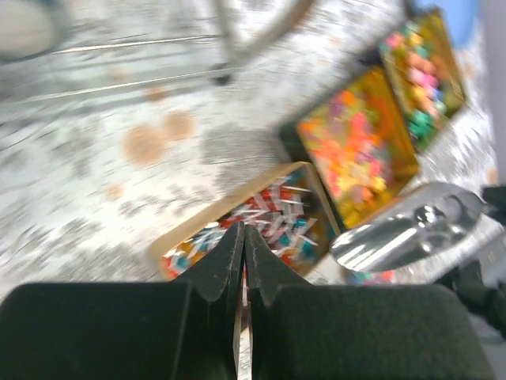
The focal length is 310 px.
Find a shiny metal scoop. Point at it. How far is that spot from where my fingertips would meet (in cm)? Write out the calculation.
Where the fingertips would meet: at (243, 230), depth ≈ 14.9 cm
Shiny metal scoop: at (429, 219), depth ≈ 22.7 cm
Forward = object depth - fingertip depth = 22.7 - 14.9 = 7.8 cm
Right of the fingertips ≈ 13.6 cm
Down from the fingertips ≈ 0.2 cm
Straight-line distance = √(forward² + right² + down²) = √(7.8² + 13.6² + 0.2²) = 15.7 cm
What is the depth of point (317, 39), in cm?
41.2
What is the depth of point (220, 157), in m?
0.345
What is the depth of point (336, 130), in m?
0.414
